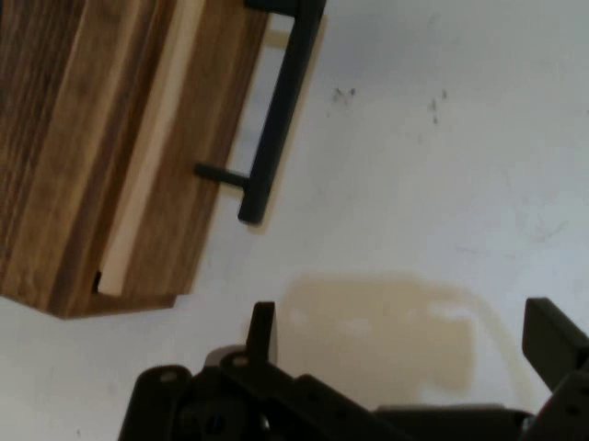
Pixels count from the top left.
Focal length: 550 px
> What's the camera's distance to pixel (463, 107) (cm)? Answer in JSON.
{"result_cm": 42.2}
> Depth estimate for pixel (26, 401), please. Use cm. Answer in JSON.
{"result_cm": 47.6}
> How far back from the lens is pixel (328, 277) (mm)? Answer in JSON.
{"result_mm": 429}
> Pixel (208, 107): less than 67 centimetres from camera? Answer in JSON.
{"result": true}
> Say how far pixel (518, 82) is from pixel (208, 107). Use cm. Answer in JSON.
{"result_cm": 22.8}
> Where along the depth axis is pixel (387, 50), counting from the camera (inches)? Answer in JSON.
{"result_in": 17.4}
